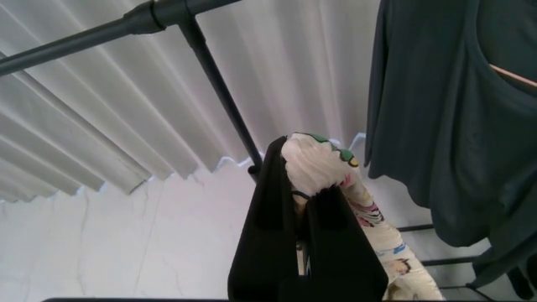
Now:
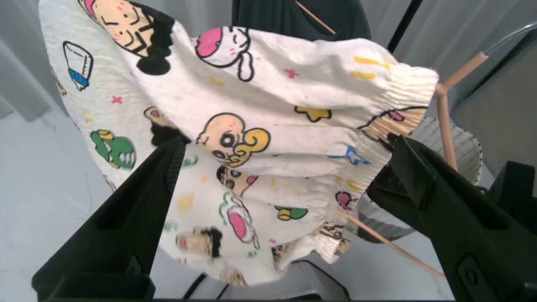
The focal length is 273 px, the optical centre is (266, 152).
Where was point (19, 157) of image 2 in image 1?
[180, 212]
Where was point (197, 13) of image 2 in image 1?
[323, 66]
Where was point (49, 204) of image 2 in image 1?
[205, 256]
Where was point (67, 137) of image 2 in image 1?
[213, 191]
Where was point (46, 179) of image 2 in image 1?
[201, 233]
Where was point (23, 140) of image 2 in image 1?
[181, 196]
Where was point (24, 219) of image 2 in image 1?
[189, 270]
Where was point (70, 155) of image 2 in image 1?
[217, 209]
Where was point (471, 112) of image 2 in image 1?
out of view
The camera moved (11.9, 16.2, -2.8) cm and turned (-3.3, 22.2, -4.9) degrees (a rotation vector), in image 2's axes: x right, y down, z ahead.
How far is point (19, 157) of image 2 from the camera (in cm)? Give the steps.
In image 1: (180, 212)
Lens distortion: small
Without the rotation = (180, 212) rotated by (3.3, -22.2, 4.9) degrees = (36, 193)
Shift in y = 193 - 157 = 36 px
Pixels from centre = 193 - 152 = 41 px
Depth = (focal length * move down - pixels from centre * move ahead) / shift = (273 * 16.2 - 41 * (-2.8)) / 36 = (4422.6 - (-114.8)) / 36 = 4537.4 / 36 = 126.0 cm
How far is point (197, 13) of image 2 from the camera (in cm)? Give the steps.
In image 1: (323, 66)
Lens distortion: small
Without the rotation = (323, 66) rotated by (3.3, -22.2, 4.9) degrees = (224, 50)
Shift in y = 50 - 13 = 37 px
Pixels from centre = 50 - 152 = -102 px
Depth = (focal length * move down - pixels from centre * move ahead) / shift = (273 * 16.2 - (-102) * (-2.8)) / 37 = (4422.6 - 285.6) / 37 = 4137 / 37 = 111.8 cm
